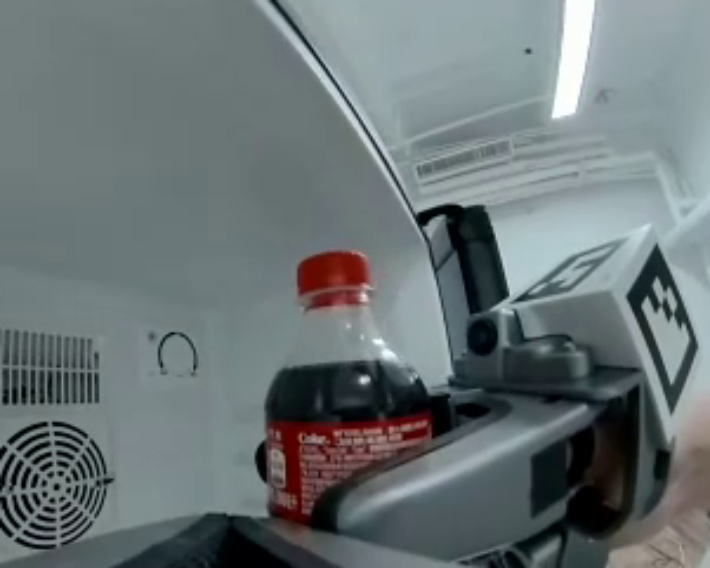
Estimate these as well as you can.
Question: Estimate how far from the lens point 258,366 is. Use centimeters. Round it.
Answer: 30 cm

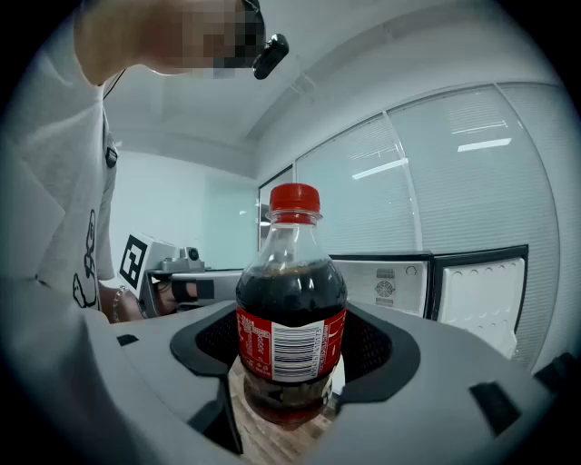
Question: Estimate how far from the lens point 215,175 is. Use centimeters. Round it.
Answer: 184 cm

